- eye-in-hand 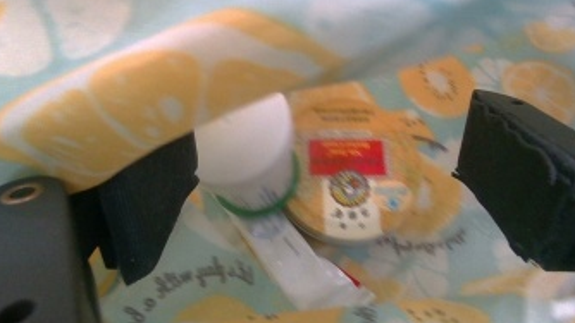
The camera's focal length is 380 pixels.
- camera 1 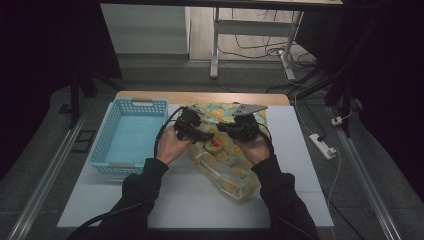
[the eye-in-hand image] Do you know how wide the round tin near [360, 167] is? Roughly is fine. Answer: 6 cm
